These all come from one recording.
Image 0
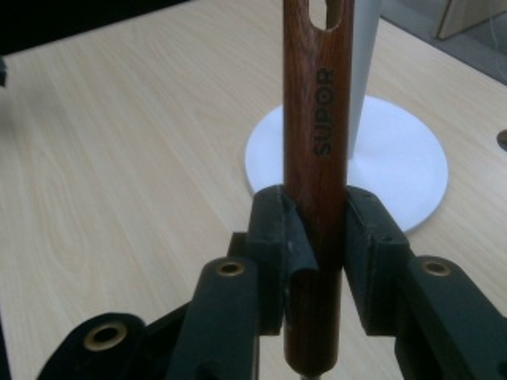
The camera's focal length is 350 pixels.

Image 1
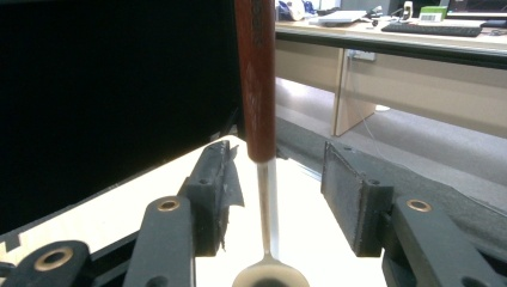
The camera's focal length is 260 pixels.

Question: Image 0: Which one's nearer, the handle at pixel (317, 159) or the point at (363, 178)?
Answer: handle at pixel (317, 159)

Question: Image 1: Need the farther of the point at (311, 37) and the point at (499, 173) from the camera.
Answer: point at (499, 173)

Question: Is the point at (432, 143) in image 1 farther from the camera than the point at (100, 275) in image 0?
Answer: yes

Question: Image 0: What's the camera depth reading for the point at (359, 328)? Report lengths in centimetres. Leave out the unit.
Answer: 25.9

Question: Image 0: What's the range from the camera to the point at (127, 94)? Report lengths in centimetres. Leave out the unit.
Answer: 46.6

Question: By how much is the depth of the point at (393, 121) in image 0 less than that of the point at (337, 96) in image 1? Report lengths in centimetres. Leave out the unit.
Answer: 142.9

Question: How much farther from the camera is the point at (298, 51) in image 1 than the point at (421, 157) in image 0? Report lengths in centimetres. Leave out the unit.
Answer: 155.4

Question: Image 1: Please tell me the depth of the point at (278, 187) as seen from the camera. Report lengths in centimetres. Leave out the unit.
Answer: 57.4

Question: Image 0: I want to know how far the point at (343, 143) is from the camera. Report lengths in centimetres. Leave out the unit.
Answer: 8.7

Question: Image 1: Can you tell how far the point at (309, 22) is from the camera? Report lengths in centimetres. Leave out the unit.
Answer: 184.6

